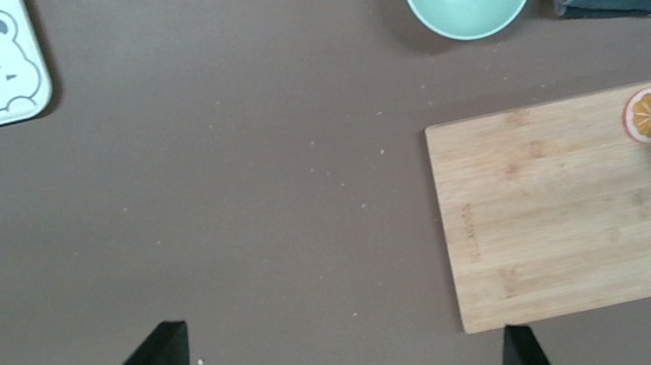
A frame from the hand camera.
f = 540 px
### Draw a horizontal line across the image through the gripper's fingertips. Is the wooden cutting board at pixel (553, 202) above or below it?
above

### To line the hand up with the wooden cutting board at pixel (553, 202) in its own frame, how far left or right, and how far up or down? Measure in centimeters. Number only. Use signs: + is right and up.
+19, -5

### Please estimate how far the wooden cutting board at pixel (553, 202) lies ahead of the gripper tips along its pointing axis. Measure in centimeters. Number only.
40

